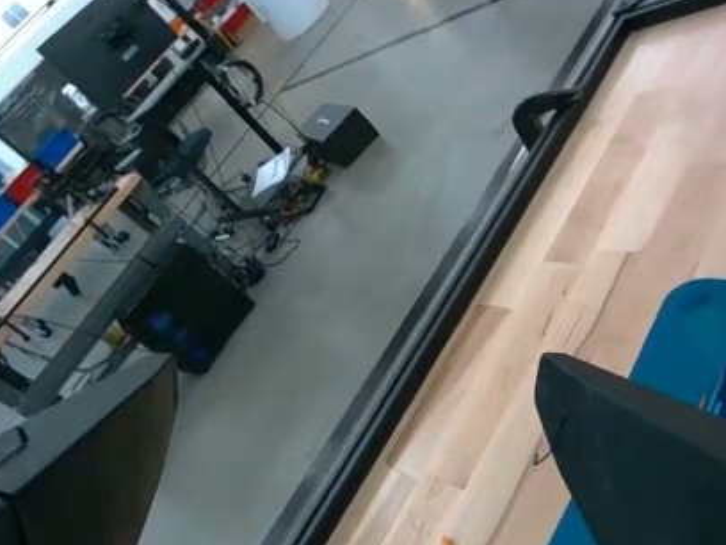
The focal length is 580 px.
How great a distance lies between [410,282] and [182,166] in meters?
1.78

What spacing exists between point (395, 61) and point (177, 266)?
2.22 metres

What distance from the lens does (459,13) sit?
387.9 cm

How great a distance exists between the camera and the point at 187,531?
213.6cm

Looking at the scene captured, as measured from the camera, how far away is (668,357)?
35.6cm

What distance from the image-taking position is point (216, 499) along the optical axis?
2158 mm

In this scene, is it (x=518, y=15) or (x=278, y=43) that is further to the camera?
(x=278, y=43)

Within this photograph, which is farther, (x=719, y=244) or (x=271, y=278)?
(x=271, y=278)

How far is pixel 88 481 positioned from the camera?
0.229ft

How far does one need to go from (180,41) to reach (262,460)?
7.697 feet

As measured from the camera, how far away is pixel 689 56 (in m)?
0.61

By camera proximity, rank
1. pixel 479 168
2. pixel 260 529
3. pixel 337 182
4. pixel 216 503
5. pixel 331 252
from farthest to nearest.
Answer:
pixel 337 182, pixel 331 252, pixel 479 168, pixel 216 503, pixel 260 529

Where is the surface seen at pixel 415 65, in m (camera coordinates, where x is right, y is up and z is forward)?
(0.328, 1.336, 3.768)

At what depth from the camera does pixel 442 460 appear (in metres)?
0.47

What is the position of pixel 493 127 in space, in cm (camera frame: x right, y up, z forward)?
(58.2, 65.5, 267.7)

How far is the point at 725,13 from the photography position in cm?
61.7

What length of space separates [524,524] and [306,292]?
240.0 cm

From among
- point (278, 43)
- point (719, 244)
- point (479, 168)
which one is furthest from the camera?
point (278, 43)

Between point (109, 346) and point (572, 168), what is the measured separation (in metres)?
3.11

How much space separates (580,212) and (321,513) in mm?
360

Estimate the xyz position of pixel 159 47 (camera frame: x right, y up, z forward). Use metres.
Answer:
(-1.127, 1.243, 3.082)

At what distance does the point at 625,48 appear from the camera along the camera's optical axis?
27.05 inches

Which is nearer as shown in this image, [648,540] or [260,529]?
[648,540]
